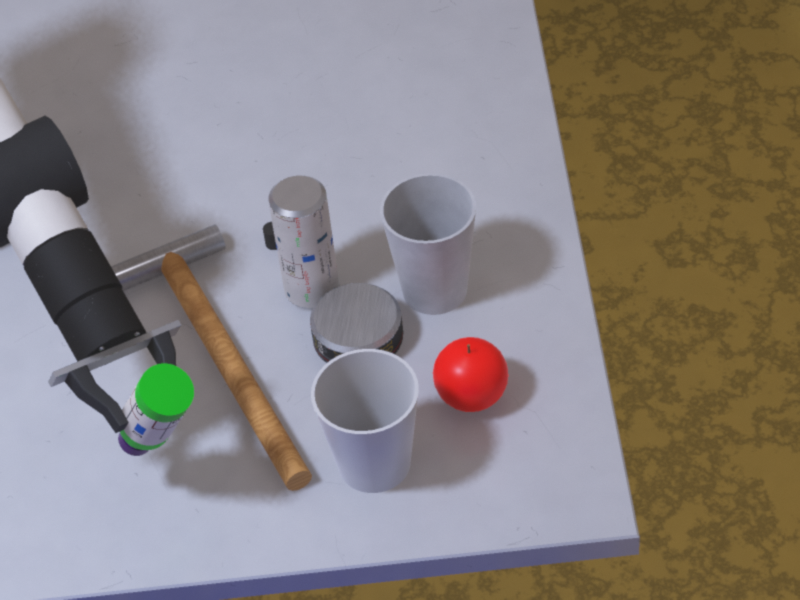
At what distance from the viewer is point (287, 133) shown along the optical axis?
198.2 centimetres

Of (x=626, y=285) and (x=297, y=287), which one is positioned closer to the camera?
(x=297, y=287)

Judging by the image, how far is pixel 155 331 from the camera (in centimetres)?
162.7

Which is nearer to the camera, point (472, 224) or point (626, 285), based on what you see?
point (472, 224)

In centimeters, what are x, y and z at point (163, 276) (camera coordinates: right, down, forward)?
(-23.0, -2.3, 186.3)

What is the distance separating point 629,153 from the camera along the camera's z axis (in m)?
3.011

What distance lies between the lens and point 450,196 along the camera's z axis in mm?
1776

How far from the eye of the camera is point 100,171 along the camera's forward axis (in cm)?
196.4

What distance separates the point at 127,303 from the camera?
63.62 inches

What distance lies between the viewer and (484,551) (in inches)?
64.18

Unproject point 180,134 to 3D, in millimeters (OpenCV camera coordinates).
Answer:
(-228, -172, 1992)

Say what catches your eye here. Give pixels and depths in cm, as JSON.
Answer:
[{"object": "can", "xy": [356, 321], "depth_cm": 176.2}, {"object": "bottle", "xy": [155, 408], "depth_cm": 154.5}]

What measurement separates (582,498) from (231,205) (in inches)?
19.54

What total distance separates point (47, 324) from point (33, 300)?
0.118ft

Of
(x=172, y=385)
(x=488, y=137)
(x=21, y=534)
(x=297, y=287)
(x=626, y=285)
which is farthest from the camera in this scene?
(x=626, y=285)

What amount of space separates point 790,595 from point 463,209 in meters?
0.948

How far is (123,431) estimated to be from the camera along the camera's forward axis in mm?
1602

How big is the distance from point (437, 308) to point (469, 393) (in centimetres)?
13.6
